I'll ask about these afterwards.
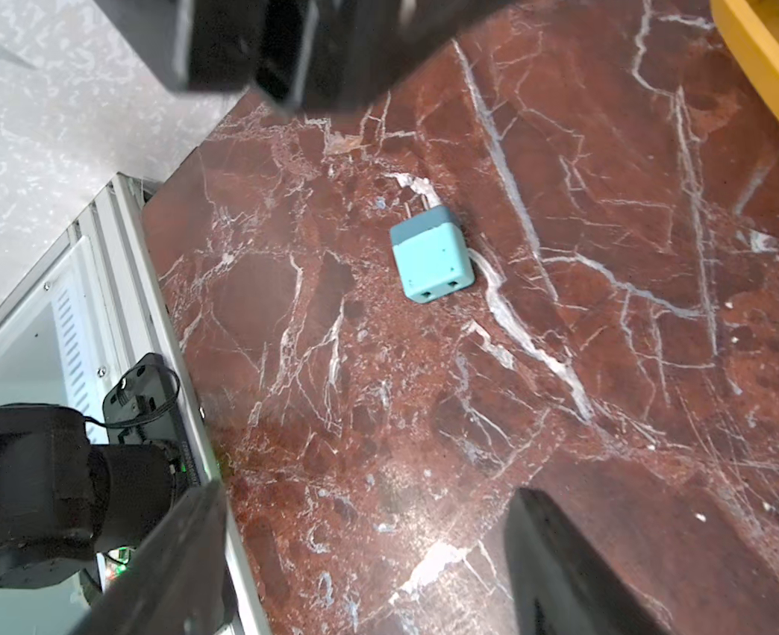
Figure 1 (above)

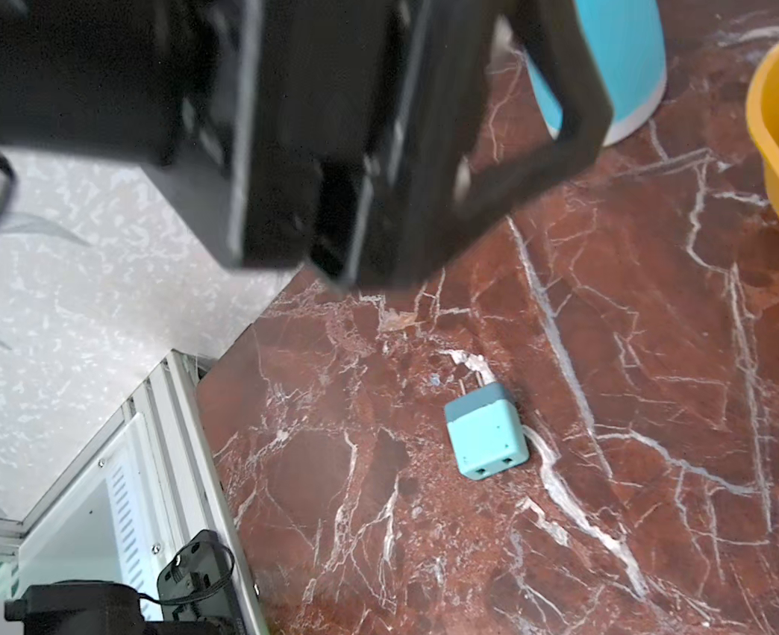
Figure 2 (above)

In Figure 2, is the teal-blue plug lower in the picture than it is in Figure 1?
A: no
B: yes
B
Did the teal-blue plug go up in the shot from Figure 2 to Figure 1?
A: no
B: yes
B
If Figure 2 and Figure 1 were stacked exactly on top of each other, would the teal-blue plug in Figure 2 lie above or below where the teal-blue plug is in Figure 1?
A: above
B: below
B
